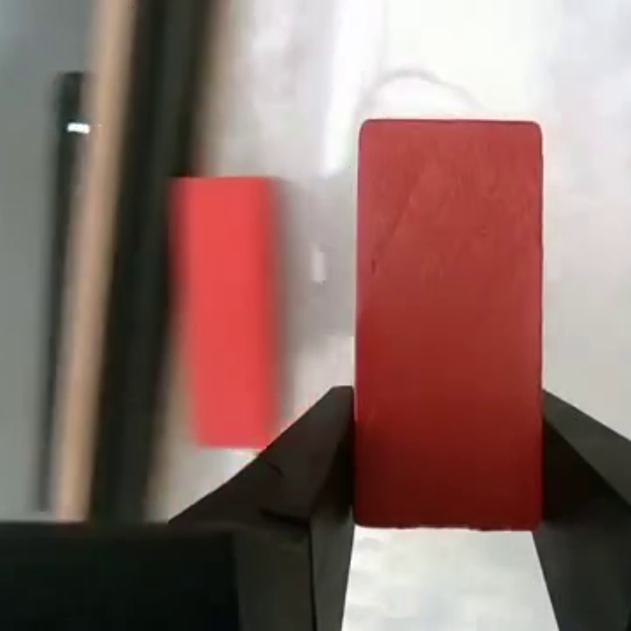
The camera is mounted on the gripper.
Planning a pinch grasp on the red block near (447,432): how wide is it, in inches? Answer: Roughly 1.1 in.
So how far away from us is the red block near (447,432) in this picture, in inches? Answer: Estimated at 3.3 in.
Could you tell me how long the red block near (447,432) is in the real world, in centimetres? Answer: Roughly 6.1 cm.
